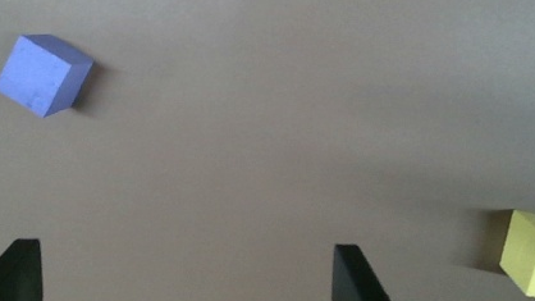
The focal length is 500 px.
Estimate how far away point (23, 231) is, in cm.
56.4
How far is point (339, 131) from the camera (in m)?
0.500
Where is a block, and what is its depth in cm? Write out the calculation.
Position in the image: (45, 71)
Edge pixels: (9, 57), (78, 92)
Apparent span = sqrt((78 - 9)^2 + (92 - 57)^2) = 77 px
Actual span ≈ 7.7 cm
Depth = focal length * actual span / apparent span = 500 * 7.7 / 77 = 50.0 cm
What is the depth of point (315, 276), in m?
0.519
